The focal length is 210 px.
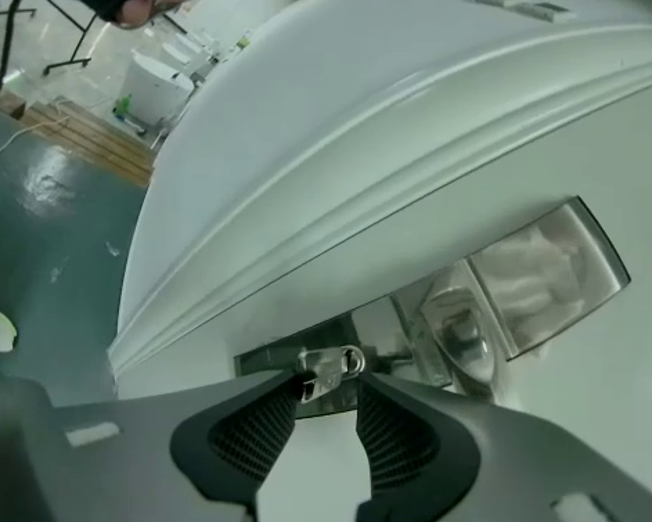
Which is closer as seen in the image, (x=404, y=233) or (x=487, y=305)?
(x=487, y=305)

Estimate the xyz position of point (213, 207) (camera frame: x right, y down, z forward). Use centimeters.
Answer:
(-17.9, -8.8, 30.8)

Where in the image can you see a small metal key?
(331, 364)

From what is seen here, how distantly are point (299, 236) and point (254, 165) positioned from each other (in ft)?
0.55

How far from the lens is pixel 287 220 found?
20.1cm

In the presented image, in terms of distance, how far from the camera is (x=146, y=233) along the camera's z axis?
21.59 inches

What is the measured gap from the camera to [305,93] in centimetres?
30.7

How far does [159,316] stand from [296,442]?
0.33 meters

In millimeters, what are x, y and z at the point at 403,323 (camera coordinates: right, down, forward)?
(48, 38, 120)

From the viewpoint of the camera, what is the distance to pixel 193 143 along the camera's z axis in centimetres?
59.5

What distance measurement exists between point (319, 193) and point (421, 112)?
0.389 feet

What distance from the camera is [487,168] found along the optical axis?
128 mm

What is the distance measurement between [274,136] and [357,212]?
8.54 inches

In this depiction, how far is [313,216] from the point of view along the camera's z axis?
0.19 meters

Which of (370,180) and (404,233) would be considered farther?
(370,180)

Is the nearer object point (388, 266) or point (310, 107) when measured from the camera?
point (388, 266)

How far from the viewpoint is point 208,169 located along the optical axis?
15.54 inches

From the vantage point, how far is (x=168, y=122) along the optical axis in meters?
1.36
